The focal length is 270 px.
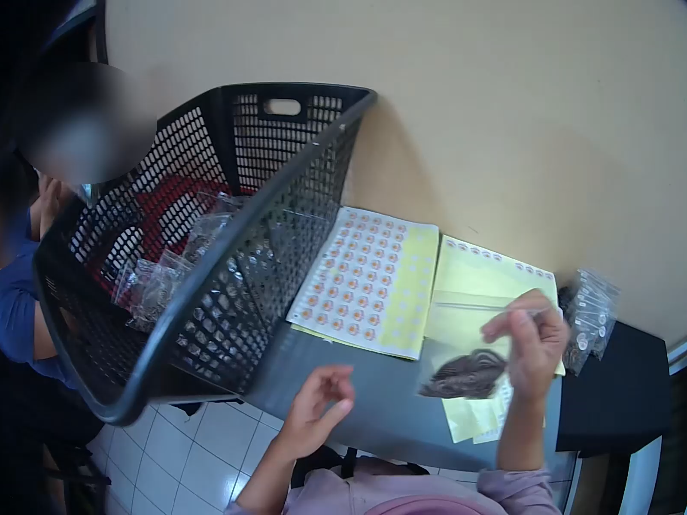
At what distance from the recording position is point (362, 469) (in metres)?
0.354

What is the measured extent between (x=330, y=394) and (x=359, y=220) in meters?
0.428

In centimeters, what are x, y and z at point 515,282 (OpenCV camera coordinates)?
(39.9, 5.6, 52.1)

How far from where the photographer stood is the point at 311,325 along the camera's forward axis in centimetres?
47.0

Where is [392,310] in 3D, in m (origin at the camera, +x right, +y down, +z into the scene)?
(0.091, 0.100, 0.484)

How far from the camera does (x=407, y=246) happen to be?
1.904 ft

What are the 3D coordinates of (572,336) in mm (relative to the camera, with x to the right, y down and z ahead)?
(550, 189, 440)

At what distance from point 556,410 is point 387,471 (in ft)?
1.186

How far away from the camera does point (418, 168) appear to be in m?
0.500

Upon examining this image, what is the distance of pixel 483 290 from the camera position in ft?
1.659

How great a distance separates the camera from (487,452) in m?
0.306

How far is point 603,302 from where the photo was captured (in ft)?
1.415

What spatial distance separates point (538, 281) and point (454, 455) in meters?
0.457

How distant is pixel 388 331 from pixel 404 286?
0.334 feet

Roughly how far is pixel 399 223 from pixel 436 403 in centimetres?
41.3

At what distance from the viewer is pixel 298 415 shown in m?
0.241

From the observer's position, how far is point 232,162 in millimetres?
620
